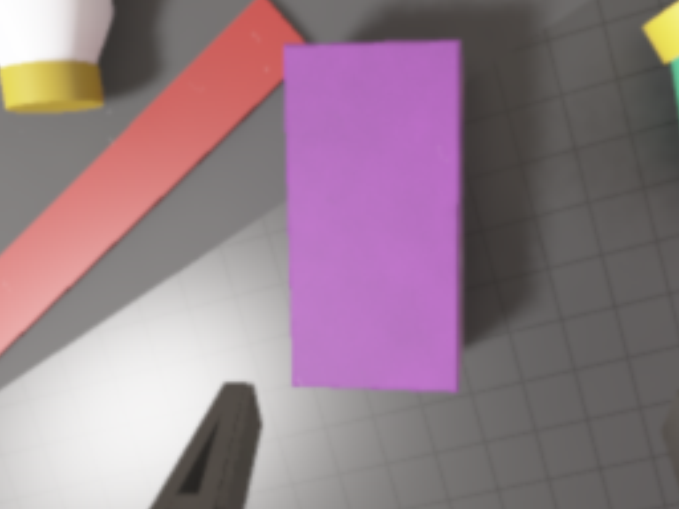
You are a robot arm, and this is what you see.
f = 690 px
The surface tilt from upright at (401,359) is 90 degrees.
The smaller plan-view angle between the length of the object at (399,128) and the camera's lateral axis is 89 degrees.
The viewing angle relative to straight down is 14 degrees.
